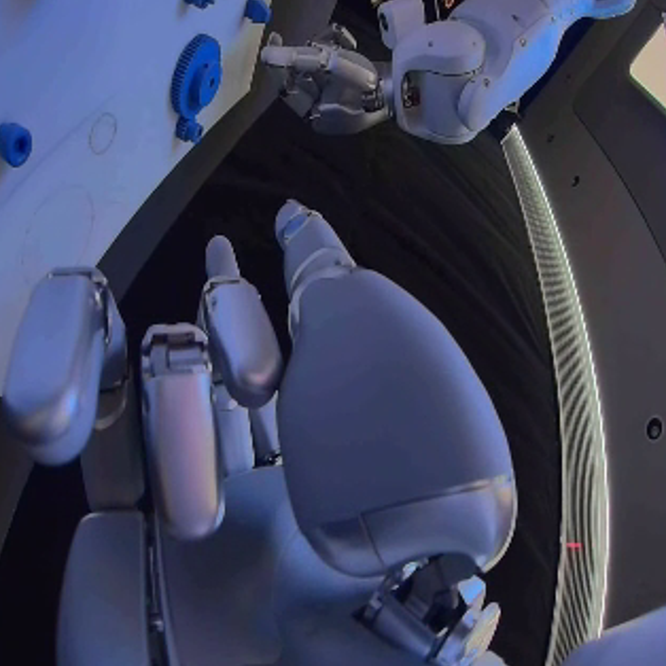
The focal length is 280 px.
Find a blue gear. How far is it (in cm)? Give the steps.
Location: (196, 83)
Endpoints: (176, 134), (211, 37)
Span in the image = √((211 - 176)² + (134 - 37)²) = 103 px
Physical span ≈ 7.7 cm
Depth = focal length × physical span / span in the image = 280 × 7.7 / 103 = 20.9 cm
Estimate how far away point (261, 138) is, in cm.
93.5
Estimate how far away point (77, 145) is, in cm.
12.7
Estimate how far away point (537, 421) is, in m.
0.884
